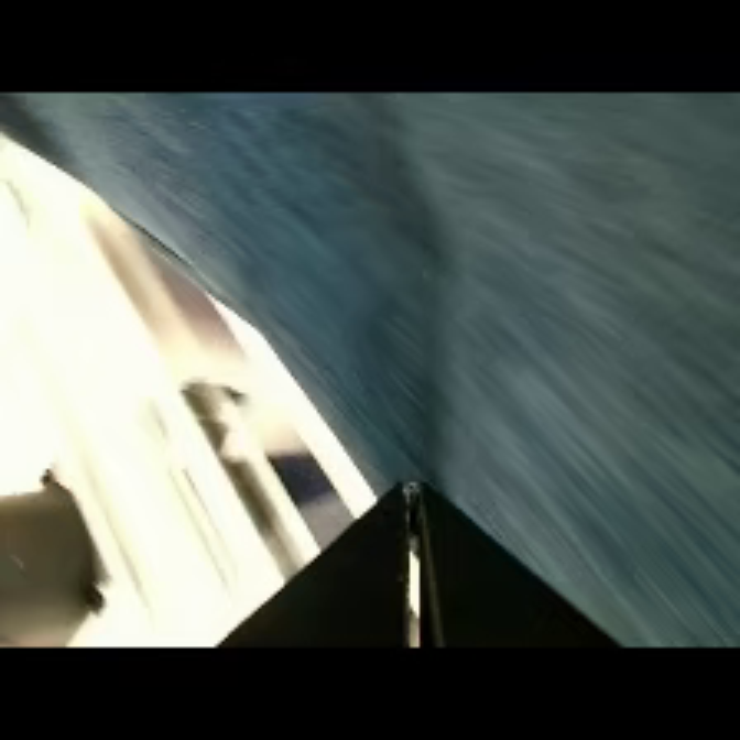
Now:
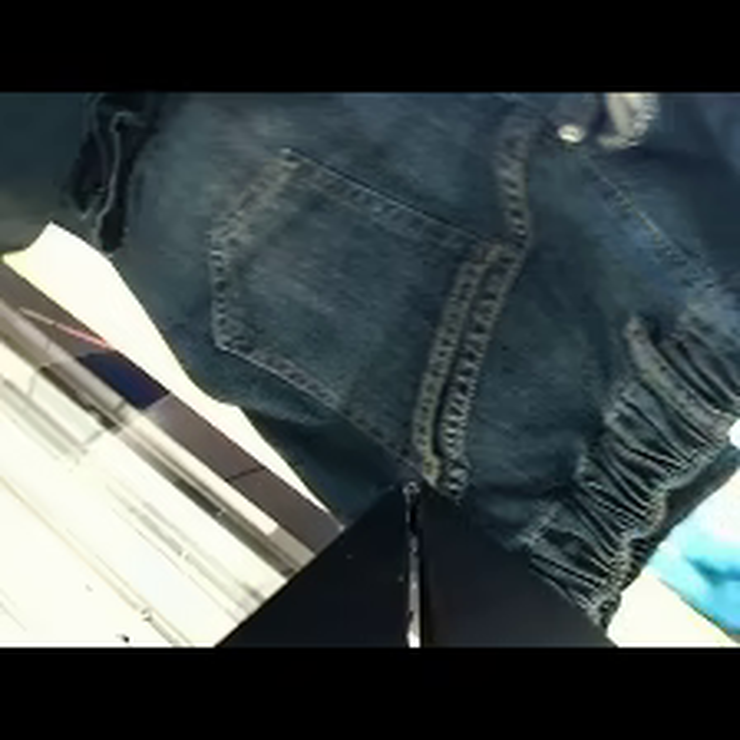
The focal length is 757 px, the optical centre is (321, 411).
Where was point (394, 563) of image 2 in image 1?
on the gripper
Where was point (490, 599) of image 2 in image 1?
on the gripper
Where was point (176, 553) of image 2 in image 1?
out of view
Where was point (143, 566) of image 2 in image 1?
out of view
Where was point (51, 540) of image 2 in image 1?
out of view
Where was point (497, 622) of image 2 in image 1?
on the gripper
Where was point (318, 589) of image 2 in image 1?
on the gripper
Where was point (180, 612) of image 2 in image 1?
out of view
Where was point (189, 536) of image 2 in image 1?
out of view
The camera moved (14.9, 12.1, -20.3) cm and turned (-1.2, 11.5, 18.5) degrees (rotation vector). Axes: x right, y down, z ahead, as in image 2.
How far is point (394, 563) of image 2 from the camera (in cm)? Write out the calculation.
Same point in image 1: it moves with the camera, so can't triangulate
Estimated depth ≈ 13.0 cm
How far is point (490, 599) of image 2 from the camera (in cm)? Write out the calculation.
Same point in image 1: it moves with the camera, so can't triangulate
Estimated depth ≈ 11.0 cm
